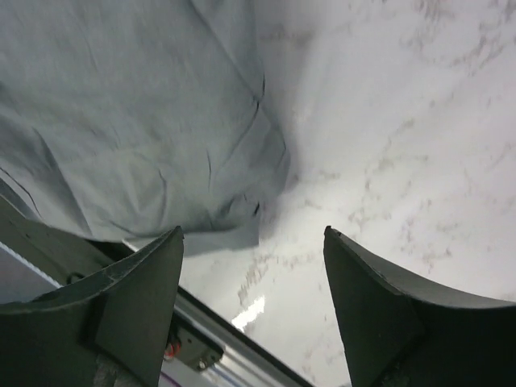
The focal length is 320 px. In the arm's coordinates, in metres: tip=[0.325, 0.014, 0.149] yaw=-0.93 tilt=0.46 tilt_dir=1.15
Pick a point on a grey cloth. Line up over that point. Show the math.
Grey cloth: pixel (139, 133)
Spot straight below the gripper: (291, 147)
Offset right in the image ~ -0.128 m
Offset up in the image ~ 0.012 m
Image right, in the arm's axes = (cos(yaw), sin(yaw)) = (cos(-0.93), sin(-0.93)) = (0.598, -0.802)
Image up, in the arm's axes = (-sin(yaw), cos(yaw)) = (0.802, 0.598)
Move = offset right * image right + offset up * image up = -0.128 * (0.598, -0.802) + 0.012 * (0.802, 0.598) = (-0.067, 0.110) m
Goal = tip + move = (0.325, 0.014) + (-0.067, 0.110) = (0.258, 0.124) m
Distance to move = sqrt((-0.067)**2 + 0.110**2) = 0.129 m
Already lined up (within 0.02 m)? 0.129 >= 0.02, so no
